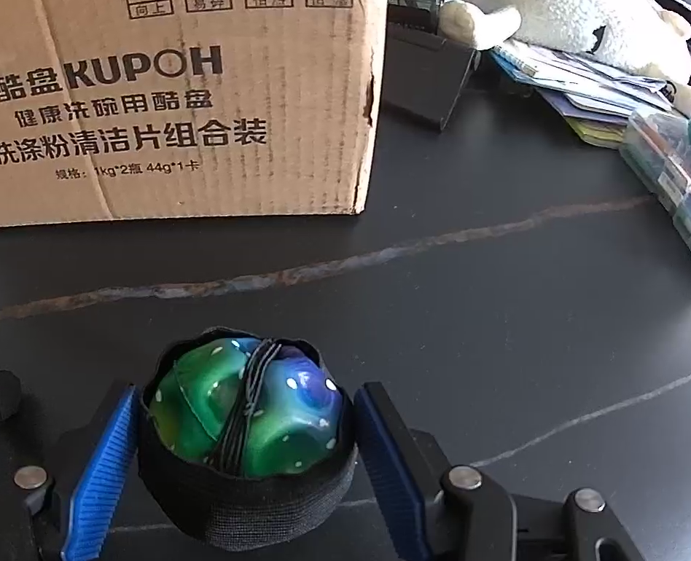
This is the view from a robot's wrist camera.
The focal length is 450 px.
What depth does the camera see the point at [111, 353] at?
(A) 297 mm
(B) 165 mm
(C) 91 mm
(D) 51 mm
B
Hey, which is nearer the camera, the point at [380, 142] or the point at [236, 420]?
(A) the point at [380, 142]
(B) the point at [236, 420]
B
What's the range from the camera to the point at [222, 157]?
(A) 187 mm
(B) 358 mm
A
